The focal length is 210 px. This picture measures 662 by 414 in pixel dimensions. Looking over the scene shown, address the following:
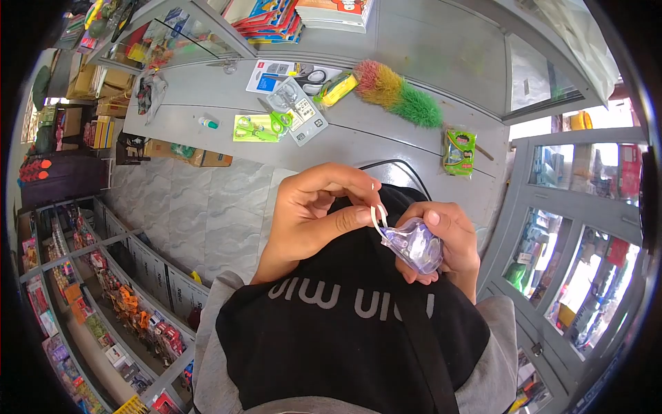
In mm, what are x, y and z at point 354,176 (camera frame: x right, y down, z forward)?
(14, -16, 139)

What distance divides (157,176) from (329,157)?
2.163 metres

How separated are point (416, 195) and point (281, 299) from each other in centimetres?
37.5

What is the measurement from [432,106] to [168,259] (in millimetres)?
2389

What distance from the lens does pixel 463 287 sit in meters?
0.221

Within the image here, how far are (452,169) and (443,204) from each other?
334mm

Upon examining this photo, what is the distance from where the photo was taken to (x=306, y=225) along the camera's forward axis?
0.524 feet

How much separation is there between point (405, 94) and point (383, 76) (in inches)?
2.47

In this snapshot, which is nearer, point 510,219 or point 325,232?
point 325,232

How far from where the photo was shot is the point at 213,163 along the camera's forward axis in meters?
1.189

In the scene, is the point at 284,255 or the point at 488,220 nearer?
the point at 284,255

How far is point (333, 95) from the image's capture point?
40.6 cm

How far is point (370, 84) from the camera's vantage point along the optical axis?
40.8 cm

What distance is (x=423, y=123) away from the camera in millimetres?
431

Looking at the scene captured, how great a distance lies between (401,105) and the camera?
42.9 centimetres

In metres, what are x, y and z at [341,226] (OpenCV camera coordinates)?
(0.006, 0.018, 0.153)

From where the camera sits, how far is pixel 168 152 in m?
1.005

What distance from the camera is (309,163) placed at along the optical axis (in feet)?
1.709

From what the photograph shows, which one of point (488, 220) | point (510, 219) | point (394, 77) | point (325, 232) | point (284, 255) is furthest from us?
point (510, 219)

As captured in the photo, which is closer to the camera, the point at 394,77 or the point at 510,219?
the point at 394,77

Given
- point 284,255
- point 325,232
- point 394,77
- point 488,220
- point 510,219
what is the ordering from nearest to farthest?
point 325,232
point 284,255
point 394,77
point 488,220
point 510,219

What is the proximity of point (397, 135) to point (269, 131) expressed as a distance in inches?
12.55

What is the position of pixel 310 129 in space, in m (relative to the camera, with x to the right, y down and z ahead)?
(-0.055, -0.174, 0.490)
